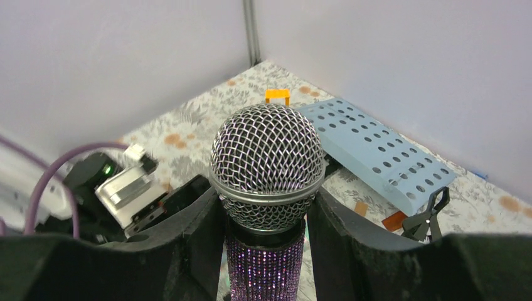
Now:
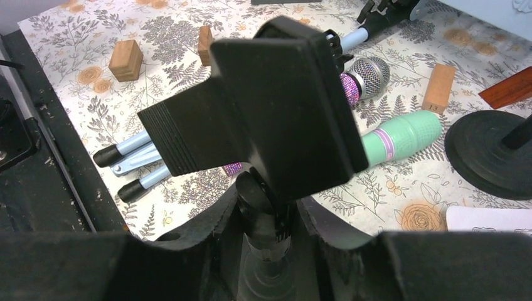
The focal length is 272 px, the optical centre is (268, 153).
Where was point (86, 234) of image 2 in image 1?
on the gripper
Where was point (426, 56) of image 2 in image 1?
[353, 192]
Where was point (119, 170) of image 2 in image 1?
hidden
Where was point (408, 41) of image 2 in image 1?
[343, 180]
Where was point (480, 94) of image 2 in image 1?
[382, 221]
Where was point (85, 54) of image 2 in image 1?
hidden
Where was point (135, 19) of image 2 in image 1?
[165, 158]
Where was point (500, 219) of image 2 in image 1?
out of view
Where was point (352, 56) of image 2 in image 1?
hidden
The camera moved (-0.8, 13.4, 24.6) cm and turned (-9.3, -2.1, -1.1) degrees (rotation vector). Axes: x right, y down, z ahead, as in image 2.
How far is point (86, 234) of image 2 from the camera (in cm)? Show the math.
Same point in image 1: it moves with the camera, so can't triangulate
Depth by eye ≈ 3.4 cm
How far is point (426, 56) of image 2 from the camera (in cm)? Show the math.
Same point in image 1: (353, 192)
Lens distortion: small
Corrected for the turn = (353, 192) rotated by (9.3, 2.1, 1.1) degrees = (363, 150)
Shift in y = 150 - 56 = 94 px
Pixels from centre = 150 - 153 = -3 px
Depth = (focal length · move down - pixels from centre · move ahead) / shift = (272 · 13.4 - (-3) · 24.6) / 94 = (3644.8 - (-73.8)) / 94 = 3718.6 / 94 = 39.6 cm
